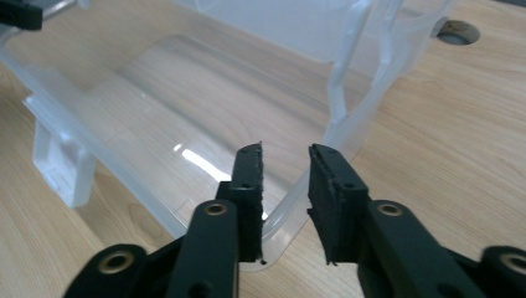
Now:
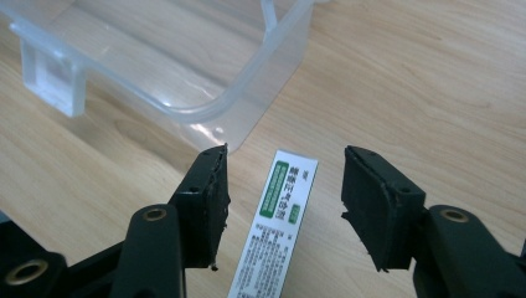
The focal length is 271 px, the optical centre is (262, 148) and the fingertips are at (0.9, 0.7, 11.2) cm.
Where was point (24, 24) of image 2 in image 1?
[43, 98]
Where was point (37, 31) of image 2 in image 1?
[52, 107]
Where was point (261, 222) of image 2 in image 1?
out of view
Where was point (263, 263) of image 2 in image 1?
out of view
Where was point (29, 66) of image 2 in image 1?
[43, 141]
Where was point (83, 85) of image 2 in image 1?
[91, 170]
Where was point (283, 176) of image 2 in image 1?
out of view
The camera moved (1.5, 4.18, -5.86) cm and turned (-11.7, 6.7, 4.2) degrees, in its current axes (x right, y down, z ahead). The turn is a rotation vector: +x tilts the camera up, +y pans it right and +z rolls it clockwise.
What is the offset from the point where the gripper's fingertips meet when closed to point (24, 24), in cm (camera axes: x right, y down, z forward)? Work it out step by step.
Match in image 1: (43, 98)
Lens distortion: small
Without the rotation = (43, 98) rotated by (11.7, -6.7, -4.2) degrees = (-37, 49)
Shift in x = -37 − 24 = -61 px
Pixels from centre = -37 − 262 = -299 px
Depth = (focal length × move right − pixels from centre × move ahead) ÷ shift = (271 × 1.5 − (-299) × (-5.86)) ÷ (-61) = (406.5 − 1752.14) ÷ (-61) = -1345.64 ÷ (-61) = 22.1 cm
Right of the camera ≈ -19.6 cm
Down from the camera ≈ -10.2 cm
From the fingertips = (right, down, depth) − fingertips = (-19.6, -10.2, 22.1) − (0.9, 0.7, 11.2) = (-20.5, -10.9, 10.9) cm
Between the fingers? no
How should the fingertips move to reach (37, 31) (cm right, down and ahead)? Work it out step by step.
Match in image 1: (52, 107)
Lens distortion: small
Without the rotation = (52, 107) rotated by (11.7, -6.7, -4.2) degrees = (-22, 59)
Shift in x = -22 − 37 = -59 px
Pixels from centre = -22 − 262 = -284 px
Depth = (focal length × move right − pixels from centre × move ahead) ÷ shift = (271 × 1.5 − (-284) × (-5.86)) ÷ (-59) = (406.5 − 1664.24) ÷ (-59) = -1257.74 ÷ (-59) = 21.3 cm
Right of the camera ≈ -17.9 cm
Down from the camera ≈ -9.2 cm
From the fingertips = (right, down, depth) − fingertips = (-17.9, -9.2, 21.3) − (0.9, 0.7, 11.2) = (-18.8, -9.9, 10.1) cm
Between the fingers? no
